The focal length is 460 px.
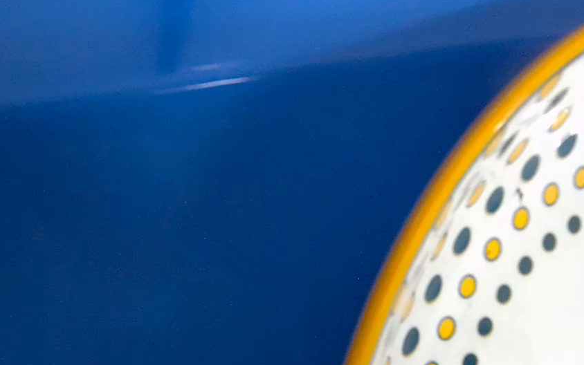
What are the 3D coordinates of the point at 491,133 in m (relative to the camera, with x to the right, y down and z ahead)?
(0.032, -0.007, 0.072)

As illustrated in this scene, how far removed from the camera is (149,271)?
0.309 ft

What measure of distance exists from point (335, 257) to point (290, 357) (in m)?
0.02

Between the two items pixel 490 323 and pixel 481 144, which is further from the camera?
pixel 490 323

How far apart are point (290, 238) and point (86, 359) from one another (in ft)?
0.15

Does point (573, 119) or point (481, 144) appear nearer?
point (481, 144)

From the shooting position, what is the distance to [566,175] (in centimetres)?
11.1

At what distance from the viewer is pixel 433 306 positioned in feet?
0.33

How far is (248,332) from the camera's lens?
10.0cm

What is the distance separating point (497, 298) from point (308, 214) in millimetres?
50

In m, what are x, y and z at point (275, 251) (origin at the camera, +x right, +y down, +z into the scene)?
(-0.003, 0.015, 0.101)

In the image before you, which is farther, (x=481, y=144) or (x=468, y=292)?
(x=468, y=292)

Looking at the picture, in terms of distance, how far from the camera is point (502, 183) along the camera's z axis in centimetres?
10.4

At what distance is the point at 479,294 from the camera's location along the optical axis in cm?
10.6

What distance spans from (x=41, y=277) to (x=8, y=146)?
2.3 centimetres

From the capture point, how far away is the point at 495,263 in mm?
107

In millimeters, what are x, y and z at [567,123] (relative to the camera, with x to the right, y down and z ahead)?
(65, -13, 107)

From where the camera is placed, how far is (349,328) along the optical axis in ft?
0.35

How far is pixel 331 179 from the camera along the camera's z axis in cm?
10.5

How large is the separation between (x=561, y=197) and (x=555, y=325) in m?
0.03

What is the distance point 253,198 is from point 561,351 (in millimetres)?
89
